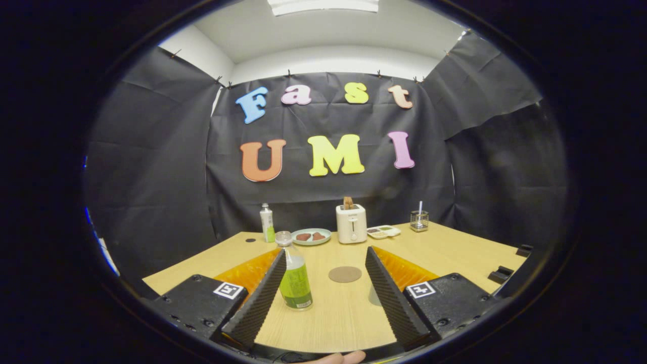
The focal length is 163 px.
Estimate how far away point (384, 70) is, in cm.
110.4
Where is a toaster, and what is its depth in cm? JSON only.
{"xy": [351, 223], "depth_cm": 65.6}
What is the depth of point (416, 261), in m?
0.39
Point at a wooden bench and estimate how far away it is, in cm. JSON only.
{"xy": [455, 253], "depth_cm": 36.0}
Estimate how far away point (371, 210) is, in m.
0.97
